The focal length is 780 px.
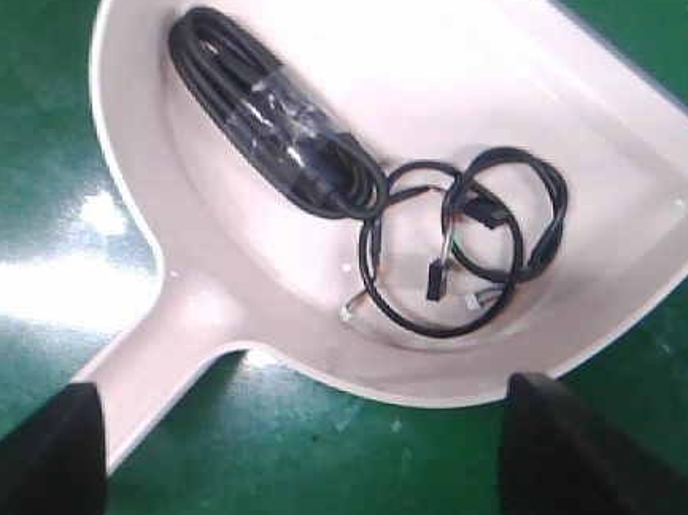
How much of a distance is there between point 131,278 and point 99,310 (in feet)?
0.063

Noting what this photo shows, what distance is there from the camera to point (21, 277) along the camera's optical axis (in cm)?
32.4

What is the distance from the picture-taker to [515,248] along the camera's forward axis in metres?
0.300

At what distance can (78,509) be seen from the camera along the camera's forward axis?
107 mm

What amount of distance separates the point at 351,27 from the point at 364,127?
0.133 feet

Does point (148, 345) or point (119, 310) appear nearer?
point (148, 345)

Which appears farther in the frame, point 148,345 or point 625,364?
point 625,364

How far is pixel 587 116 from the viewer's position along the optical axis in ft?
1.000

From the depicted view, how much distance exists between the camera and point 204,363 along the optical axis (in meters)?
0.257

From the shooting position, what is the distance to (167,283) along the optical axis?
25.8 cm

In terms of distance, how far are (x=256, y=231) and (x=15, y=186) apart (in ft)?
0.343

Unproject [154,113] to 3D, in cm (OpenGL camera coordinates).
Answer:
(-7.4, 5.6, -30.3)

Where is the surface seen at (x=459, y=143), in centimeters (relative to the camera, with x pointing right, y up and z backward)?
(4.5, 4.5, -30.8)

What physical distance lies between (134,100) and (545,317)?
0.172 meters

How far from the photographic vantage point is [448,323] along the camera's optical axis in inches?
12.04

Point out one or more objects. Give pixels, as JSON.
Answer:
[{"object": "bundled black cable", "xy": [270, 124]}]

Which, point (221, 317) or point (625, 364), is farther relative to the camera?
point (625, 364)

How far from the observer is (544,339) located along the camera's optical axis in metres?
0.280
